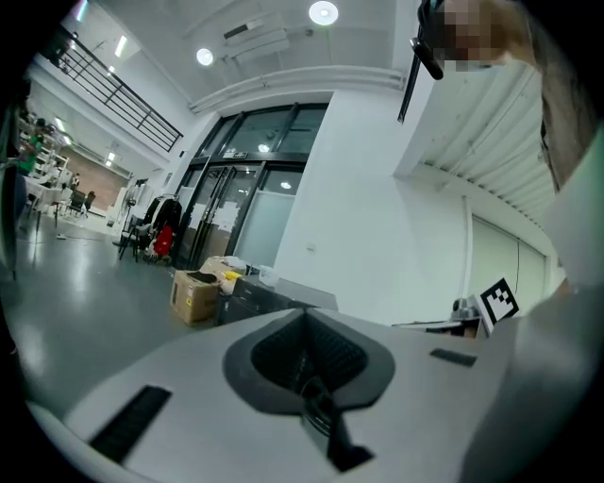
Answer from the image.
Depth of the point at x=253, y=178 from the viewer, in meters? About 2.353 meters.
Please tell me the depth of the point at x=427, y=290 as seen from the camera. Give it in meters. About 1.212 meters.
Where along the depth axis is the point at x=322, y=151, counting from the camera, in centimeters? About 185.0 centimeters.
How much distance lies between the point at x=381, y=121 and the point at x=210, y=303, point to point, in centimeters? About 355.3 centimeters.
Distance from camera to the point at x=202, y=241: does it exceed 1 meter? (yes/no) Yes.
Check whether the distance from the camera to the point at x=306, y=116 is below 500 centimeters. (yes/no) Yes.
